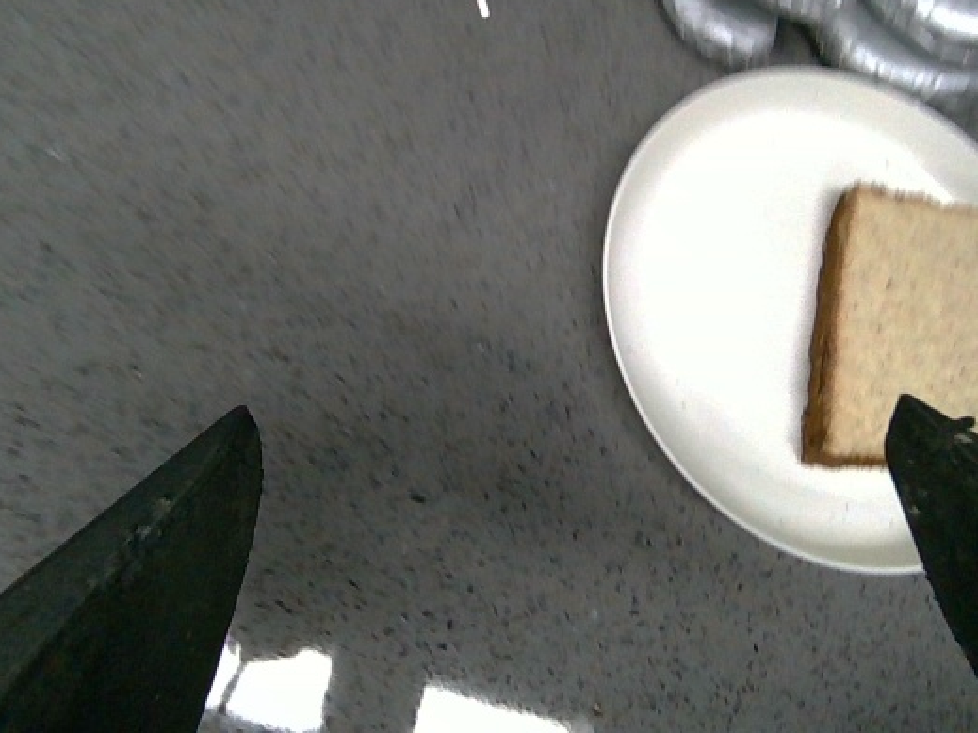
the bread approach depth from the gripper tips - 0.157 meters
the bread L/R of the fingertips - right
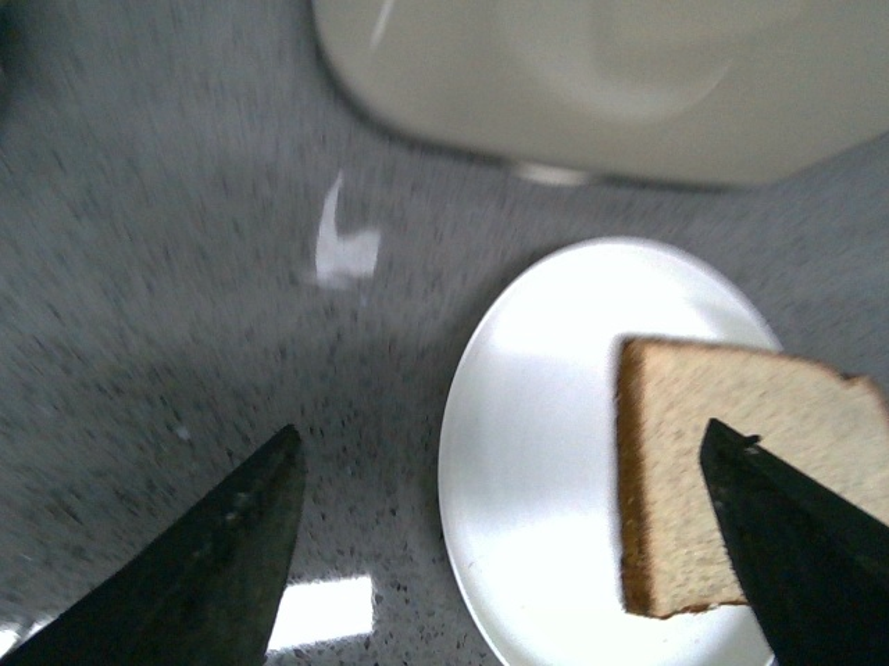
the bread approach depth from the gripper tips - 0.113 meters
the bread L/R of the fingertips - right
